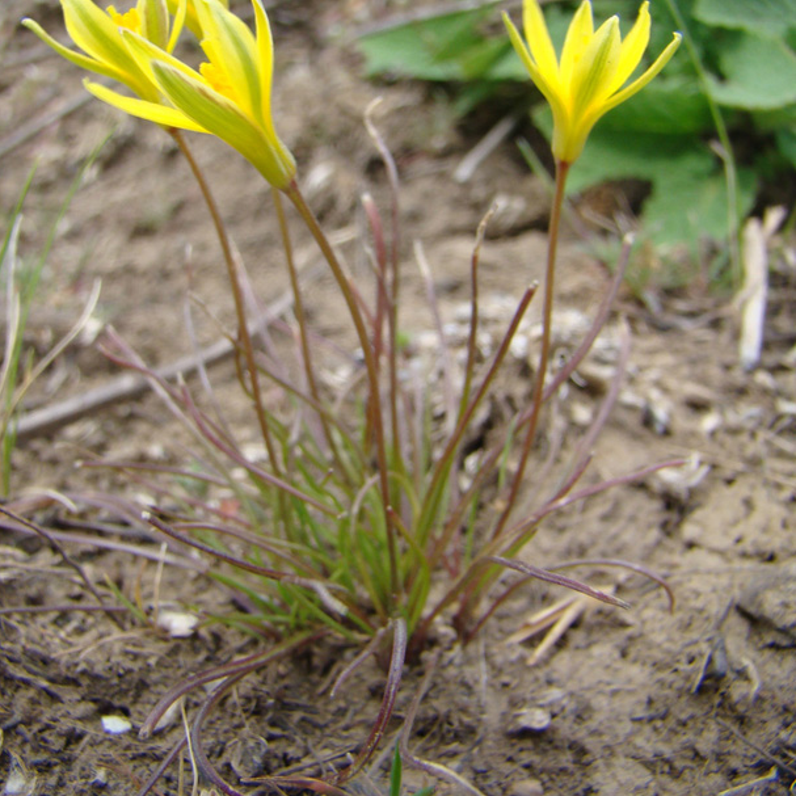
Q: Looking at the picture, what's the actual width of the white root fragment, in inches?
A: 0.2 inches.
Q: For this image, determine the depth of the green stem at (370, 375). Use inches.
A: 5.5 inches.
Q: Need to know how long the white root fragment is before moving on. Use inches.
A: 1.4 inches.
